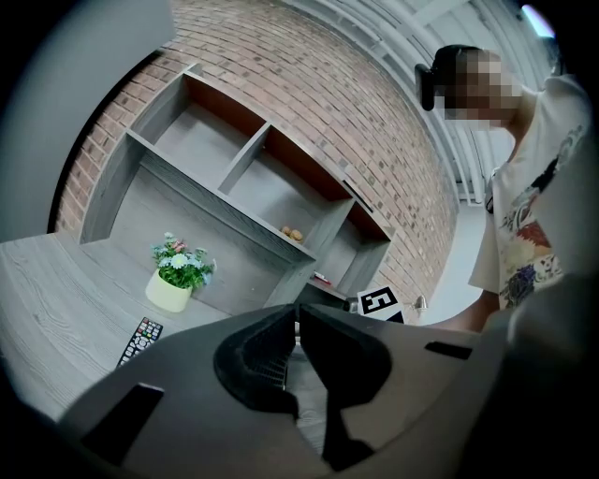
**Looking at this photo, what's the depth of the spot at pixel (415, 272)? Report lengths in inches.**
approx. 33.3 in

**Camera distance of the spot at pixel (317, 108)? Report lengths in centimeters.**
approx. 46.0 cm

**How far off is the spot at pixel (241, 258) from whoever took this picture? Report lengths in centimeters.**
approx. 43.4 cm

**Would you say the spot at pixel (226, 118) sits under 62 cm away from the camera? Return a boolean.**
true

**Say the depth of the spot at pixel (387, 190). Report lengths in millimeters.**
approx. 633 mm

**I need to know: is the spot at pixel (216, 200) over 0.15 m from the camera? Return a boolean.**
true

